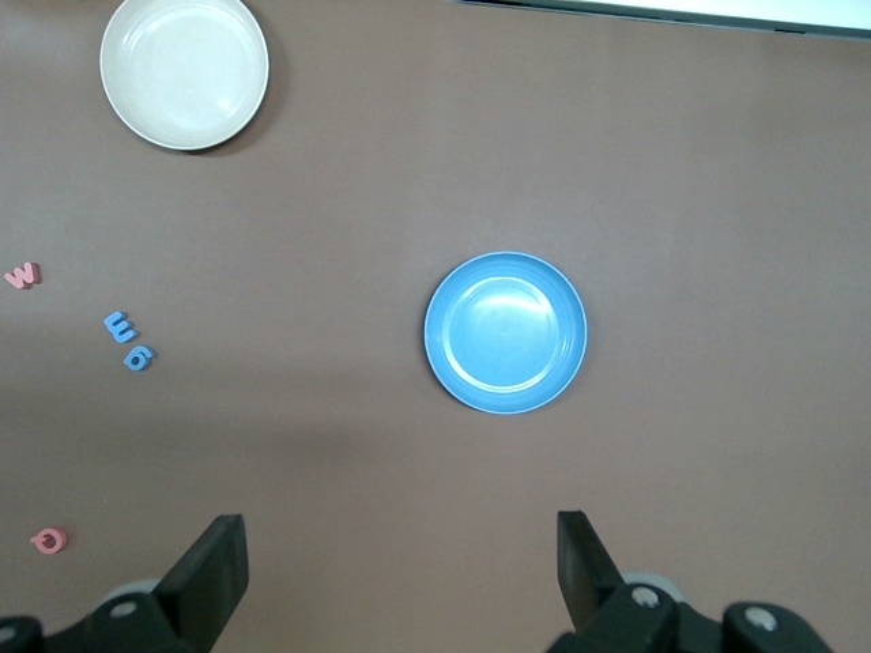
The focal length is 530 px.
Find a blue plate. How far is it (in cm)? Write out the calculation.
Pixel: (506, 320)
Endpoints: (425, 332), (585, 332)
Span in pixels = 585 - 425 = 160 px
Real span: about 19.6 cm
Depth = focal length * real span / span in pixels = 530 * 19.6 / 160 = 64.9 cm
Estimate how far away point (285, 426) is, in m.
0.662
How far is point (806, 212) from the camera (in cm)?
66.0
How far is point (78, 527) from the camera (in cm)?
66.3
